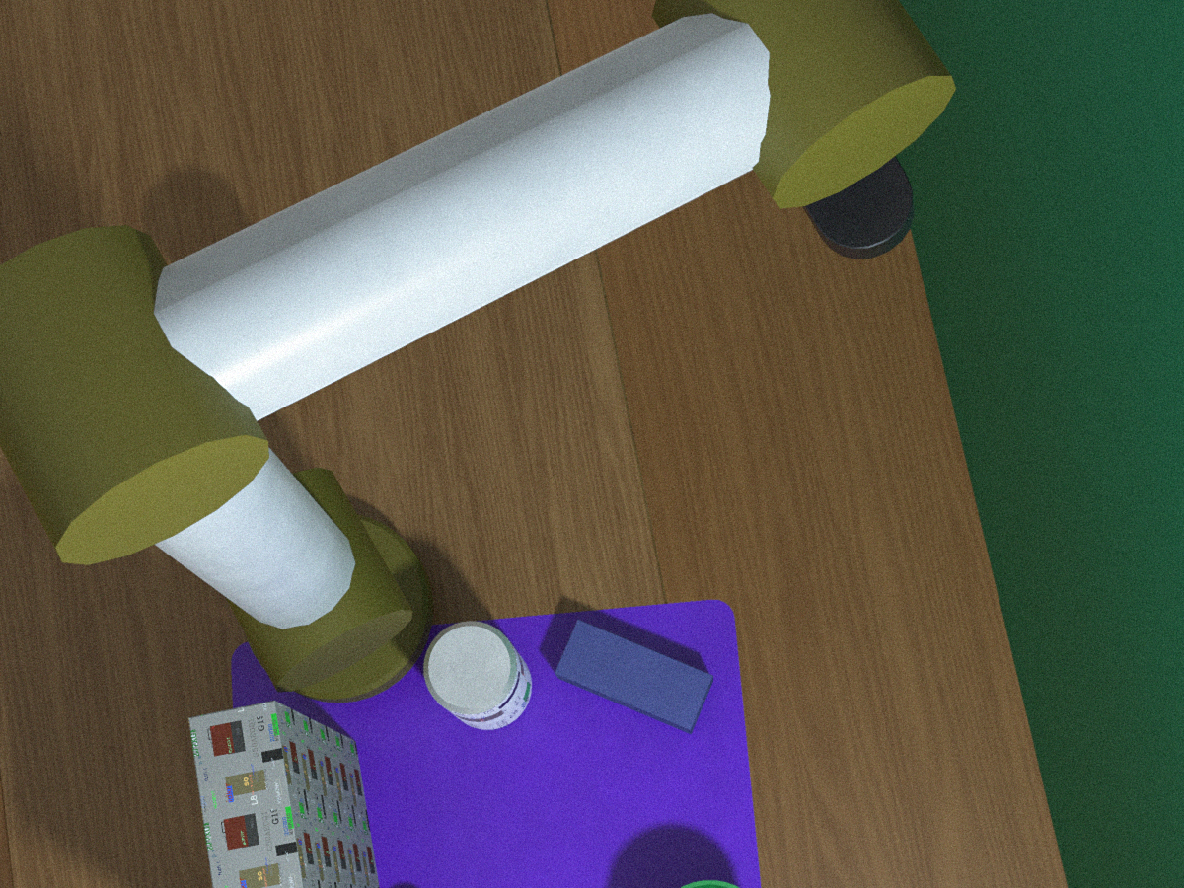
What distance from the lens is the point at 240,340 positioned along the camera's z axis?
0.93m

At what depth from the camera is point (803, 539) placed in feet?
7.43

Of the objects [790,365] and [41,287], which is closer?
[41,287]

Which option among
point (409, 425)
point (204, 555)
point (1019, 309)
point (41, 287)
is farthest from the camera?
point (1019, 309)

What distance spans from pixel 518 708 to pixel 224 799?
12.19 inches

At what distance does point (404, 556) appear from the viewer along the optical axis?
1541mm

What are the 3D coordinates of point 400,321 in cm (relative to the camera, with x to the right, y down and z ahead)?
(-9.0, -5.8, 95.7)

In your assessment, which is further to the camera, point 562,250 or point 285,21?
point 285,21

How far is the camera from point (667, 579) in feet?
7.43

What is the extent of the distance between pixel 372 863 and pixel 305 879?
0.26 m

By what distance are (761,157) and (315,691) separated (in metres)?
0.67

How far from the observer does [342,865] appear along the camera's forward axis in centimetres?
138.7

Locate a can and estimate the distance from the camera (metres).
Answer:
[478, 675], 1.429 metres

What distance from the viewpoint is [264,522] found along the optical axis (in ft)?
3.71

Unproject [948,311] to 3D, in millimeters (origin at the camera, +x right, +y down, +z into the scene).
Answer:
(383, -142, 2190)

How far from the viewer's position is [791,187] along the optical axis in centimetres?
102.7

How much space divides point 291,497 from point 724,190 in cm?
127.5

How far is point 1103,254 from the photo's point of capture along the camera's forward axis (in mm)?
1477
